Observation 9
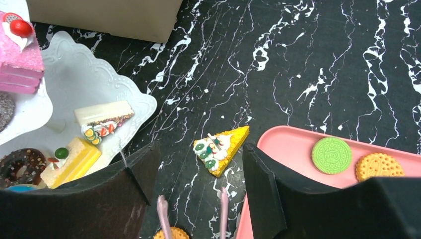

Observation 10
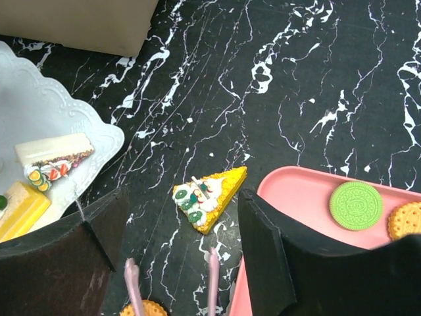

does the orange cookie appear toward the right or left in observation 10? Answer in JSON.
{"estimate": "right"}
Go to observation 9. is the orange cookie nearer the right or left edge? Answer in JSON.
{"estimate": "right"}
